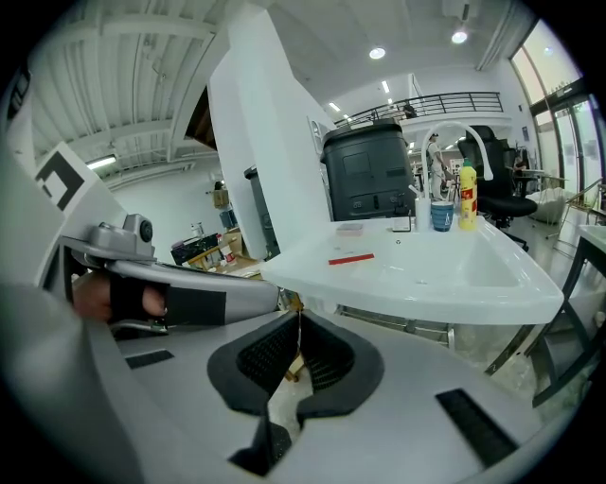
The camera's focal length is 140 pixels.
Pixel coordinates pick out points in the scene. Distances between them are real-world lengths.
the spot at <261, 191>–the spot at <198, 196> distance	334.9 centimeters
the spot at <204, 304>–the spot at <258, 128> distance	74.8 centimeters
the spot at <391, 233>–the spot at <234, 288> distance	56.8 centimeters
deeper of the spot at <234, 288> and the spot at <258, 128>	The spot at <258, 128>
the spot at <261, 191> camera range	120.4 centimeters
